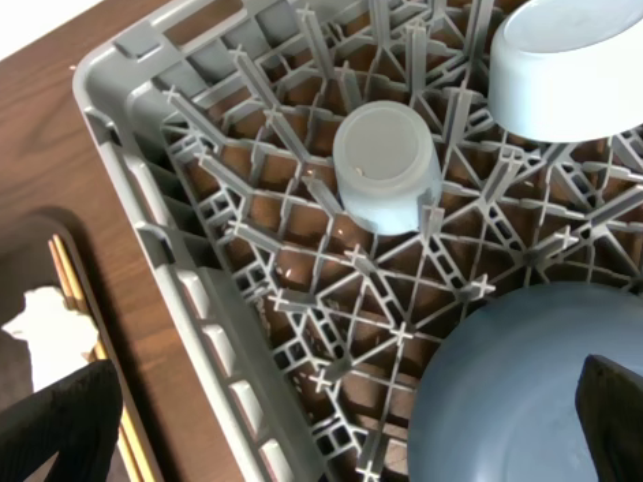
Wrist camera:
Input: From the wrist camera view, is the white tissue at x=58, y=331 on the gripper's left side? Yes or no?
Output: yes
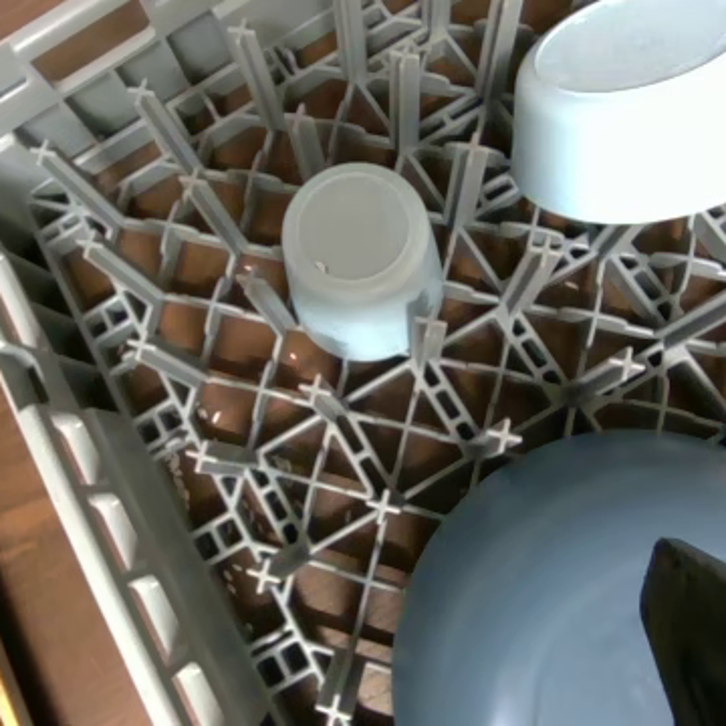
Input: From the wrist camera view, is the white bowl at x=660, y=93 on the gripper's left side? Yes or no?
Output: no
